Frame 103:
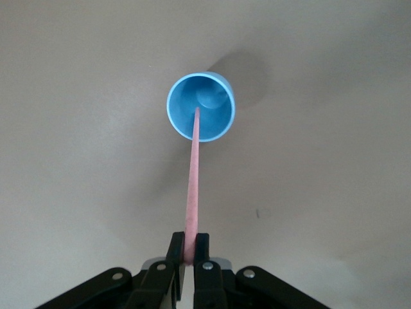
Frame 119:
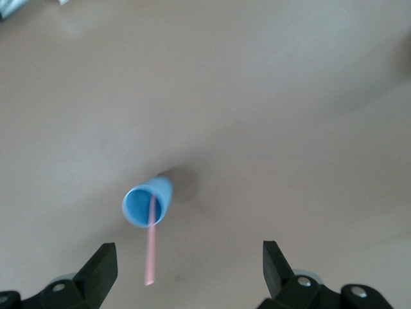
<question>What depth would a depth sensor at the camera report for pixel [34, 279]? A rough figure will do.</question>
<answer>643 millimetres.</answer>
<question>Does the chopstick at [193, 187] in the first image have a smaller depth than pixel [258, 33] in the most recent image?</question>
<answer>Yes.</answer>
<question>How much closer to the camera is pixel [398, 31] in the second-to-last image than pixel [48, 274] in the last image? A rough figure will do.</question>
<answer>328 millimetres.</answer>
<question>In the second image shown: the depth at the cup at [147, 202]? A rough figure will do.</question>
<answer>522 millimetres.</answer>
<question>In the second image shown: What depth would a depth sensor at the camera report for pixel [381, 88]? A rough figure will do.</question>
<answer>467 millimetres.</answer>
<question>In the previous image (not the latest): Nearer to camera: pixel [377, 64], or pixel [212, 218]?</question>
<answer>Pixel [377, 64].</answer>
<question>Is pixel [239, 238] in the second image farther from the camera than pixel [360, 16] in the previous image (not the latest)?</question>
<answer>Yes.</answer>
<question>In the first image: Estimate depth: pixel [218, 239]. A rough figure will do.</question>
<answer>484 millimetres.</answer>
